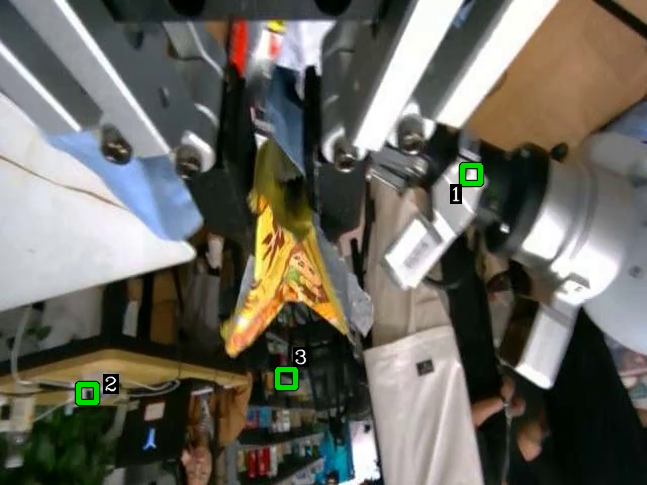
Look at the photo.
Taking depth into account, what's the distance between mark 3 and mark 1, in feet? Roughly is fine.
10 ft.

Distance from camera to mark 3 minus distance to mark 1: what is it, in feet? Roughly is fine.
9 ft.

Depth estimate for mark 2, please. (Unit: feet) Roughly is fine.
4 ft.

